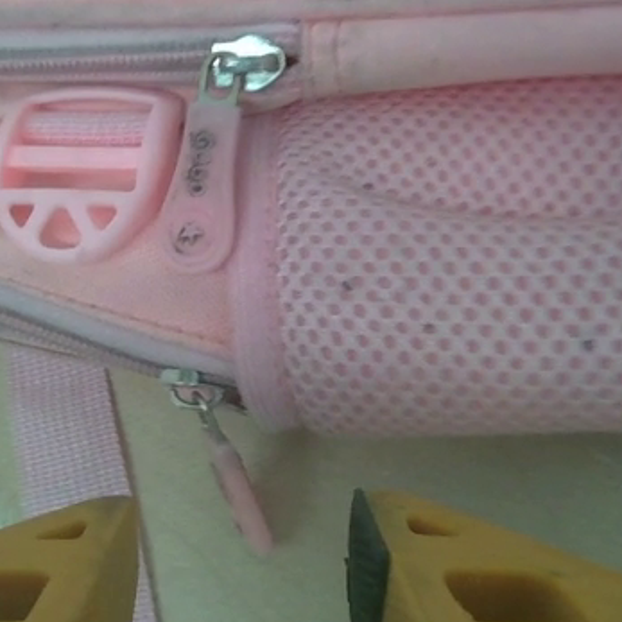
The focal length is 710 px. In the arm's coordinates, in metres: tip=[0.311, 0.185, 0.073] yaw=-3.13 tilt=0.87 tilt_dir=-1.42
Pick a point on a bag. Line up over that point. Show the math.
Bag: at (337, 133)
Going straight down, the gripper lands at: (296, 538)
Offset right in the image ~ 0.014 m
Offset up in the image ~ 0.070 m
Image right, in the arm's axes = (cos(yaw), sin(yaw)) = (cos(-3.13), sin(-3.13)) = (-1.000, -0.012)
Image up, in the arm's axes = (-sin(yaw), cos(yaw)) = (0.012, -1.000)
Move = offset right * image right + offset up * image up = 0.014 * (-1.000, -0.012) + 0.070 * (0.012, -1.000) = (-0.013, -0.070) m
Target = tip + move = (0.311, 0.185) + (-0.013, -0.070) = (0.298, 0.115) m
Distance to move = sqrt((-0.013)**2 + (-0.070)**2) = 0.071 m
Lined up before the move (within 0.02 m)? 0.071 >= 0.02, so no
